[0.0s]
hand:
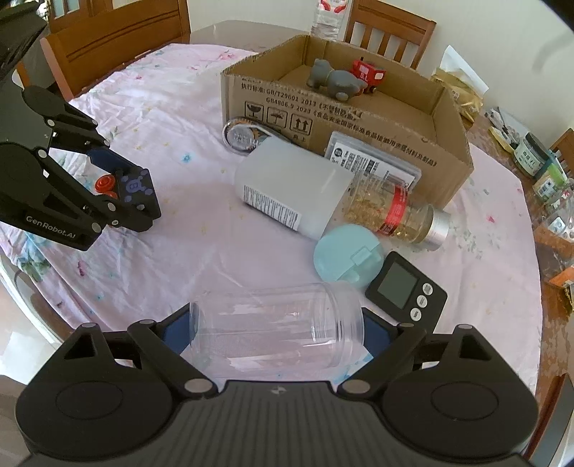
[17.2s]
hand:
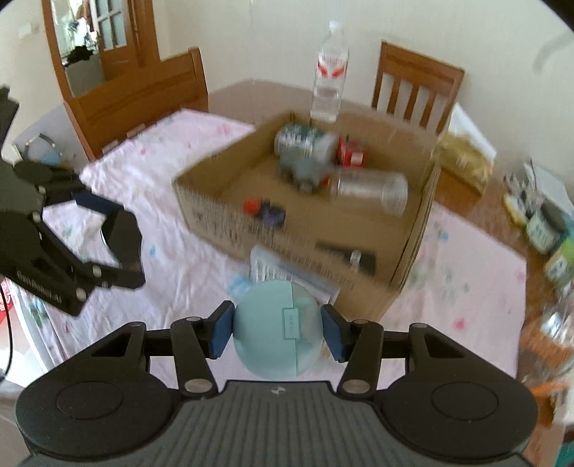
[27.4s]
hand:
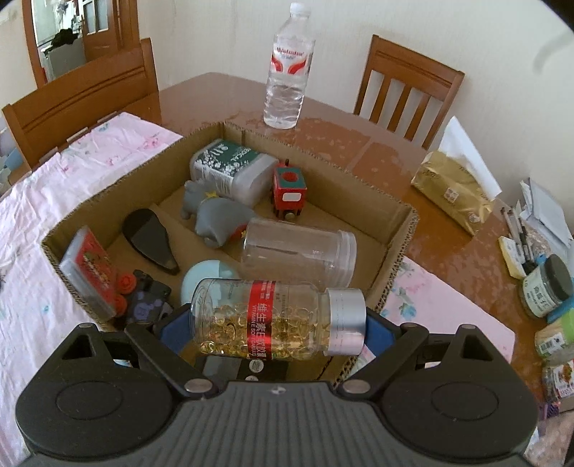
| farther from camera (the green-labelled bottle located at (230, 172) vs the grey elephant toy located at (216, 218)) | The green-labelled bottle. |
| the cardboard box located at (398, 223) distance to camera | 25.4 cm. |
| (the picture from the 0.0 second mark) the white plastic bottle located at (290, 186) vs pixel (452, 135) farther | Pixel (452, 135). |
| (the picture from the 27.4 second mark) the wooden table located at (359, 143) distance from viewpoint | 42.6 cm. |
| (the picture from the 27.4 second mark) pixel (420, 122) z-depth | 87.8 cm. |
